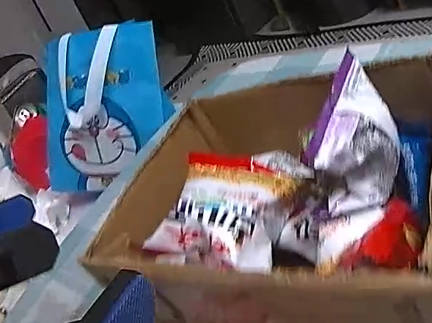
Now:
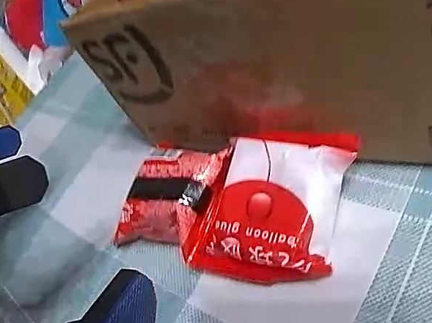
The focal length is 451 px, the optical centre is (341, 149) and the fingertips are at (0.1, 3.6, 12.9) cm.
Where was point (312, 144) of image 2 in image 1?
out of view
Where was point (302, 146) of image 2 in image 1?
out of view
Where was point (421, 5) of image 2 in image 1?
[392, 313]
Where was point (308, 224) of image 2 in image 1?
out of view
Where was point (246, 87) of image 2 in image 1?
out of view
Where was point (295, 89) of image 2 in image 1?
out of view
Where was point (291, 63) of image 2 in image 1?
out of view
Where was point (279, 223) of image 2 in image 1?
out of view
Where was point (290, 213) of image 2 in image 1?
out of view
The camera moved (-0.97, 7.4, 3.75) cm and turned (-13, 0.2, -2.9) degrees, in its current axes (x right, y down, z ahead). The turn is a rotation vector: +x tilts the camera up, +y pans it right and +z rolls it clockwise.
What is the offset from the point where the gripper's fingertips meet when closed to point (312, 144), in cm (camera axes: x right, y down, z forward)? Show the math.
Same point in image 1: out of view, so can't triangulate
Estimated depth: about 20.7 cm
Right of the camera = (x - centre x) * depth / focal length = (312 - 341) * 20.7 / 451 = -1.3 cm
Down from the camera = (y - centre y) * depth / focal length = (144 - 149) * 20.7 / 451 = -0.2 cm
Offset = (right, down, depth) - fingertips = (-1.3, -0.2, 20.7) - (0.1, 3.6, 12.9) = (-1.4, -3.8, 7.8) cm
Between the fingers? no
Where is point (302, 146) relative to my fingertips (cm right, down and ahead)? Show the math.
Same point in image 1: out of view, so can't triangulate
Estimated depth: about 20.4 cm
Right of the camera = (x - centre x) * depth / focal length = (302 - 341) * 20.4 / 451 = -1.8 cm
Down from the camera = (y - centre y) * depth / focal length = (146 - 149) * 20.4 / 451 = -0.1 cm
Offset = (right, down, depth) - fingertips = (-1.8, -0.1, 20.4) - (0.1, 3.6, 12.9) = (-1.9, -3.7, 7.5) cm
Between the fingers? no
